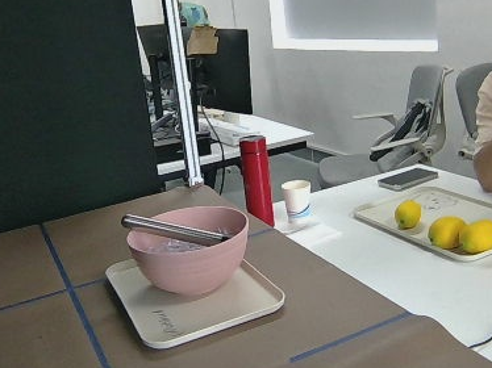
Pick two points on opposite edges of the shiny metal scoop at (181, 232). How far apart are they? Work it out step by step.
Physical span ~ 17.2 cm
Edge pixels: (121, 220), (223, 241)
Span in pixels = sqrt((223 - 121)**2 + (241 - 220)**2) = 104 px
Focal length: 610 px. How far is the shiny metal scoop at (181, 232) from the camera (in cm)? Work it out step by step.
Depth = focal length * physical span / span in pixels = 610 * 17.2 / 104 = 100.9 cm
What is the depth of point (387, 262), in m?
1.23
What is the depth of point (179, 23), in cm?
143.6
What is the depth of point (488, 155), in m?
1.52
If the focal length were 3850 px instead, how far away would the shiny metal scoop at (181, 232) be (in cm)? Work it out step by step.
Depth = focal length * physical span / span in pixels = 3850 * 17.2 / 104 = 636.7 cm
